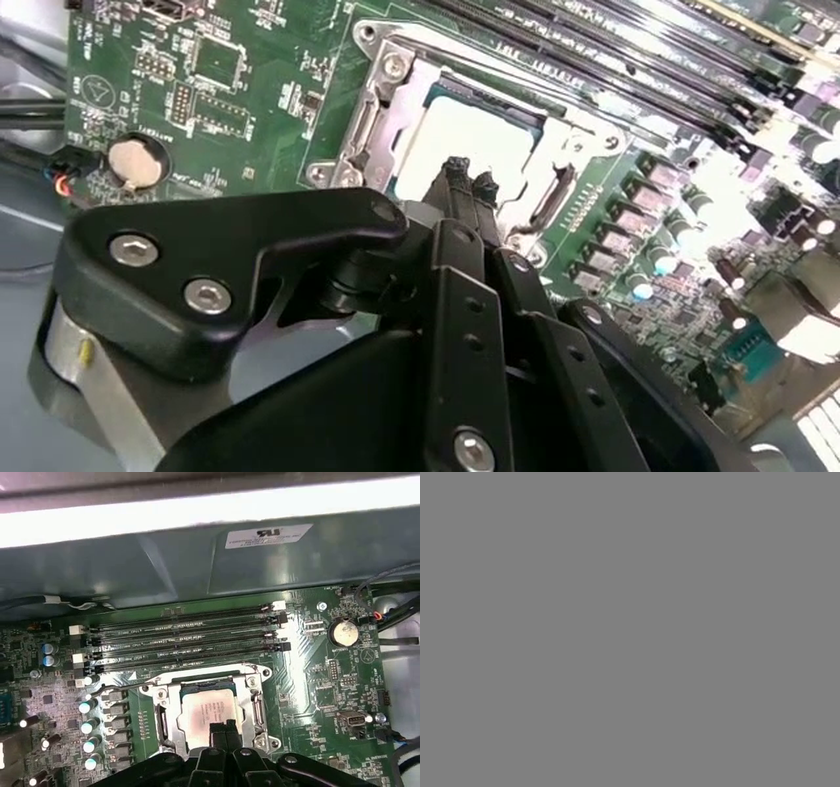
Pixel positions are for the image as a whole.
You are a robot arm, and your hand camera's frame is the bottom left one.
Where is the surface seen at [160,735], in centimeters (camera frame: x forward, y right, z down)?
(19.5, -3.6, 7.7)

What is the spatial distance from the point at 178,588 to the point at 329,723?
157mm

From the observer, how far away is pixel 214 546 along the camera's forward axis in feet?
0.330

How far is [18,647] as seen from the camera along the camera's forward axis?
0.648 feet

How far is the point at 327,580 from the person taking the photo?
0.653 feet

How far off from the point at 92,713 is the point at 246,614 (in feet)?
0.461

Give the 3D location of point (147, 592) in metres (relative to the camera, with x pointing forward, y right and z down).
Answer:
(0.169, -0.040, -0.026)

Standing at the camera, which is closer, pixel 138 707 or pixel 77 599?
pixel 77 599

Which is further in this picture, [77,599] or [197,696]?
[197,696]

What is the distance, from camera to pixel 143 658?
0.200 meters

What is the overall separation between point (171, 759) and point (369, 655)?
0.182m

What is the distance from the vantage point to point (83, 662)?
0.598 feet

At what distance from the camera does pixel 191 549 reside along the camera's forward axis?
0.101 m

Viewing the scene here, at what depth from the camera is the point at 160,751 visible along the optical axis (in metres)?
0.192

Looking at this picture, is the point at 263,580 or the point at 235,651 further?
the point at 235,651

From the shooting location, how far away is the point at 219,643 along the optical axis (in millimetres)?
202

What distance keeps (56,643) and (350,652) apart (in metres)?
0.232

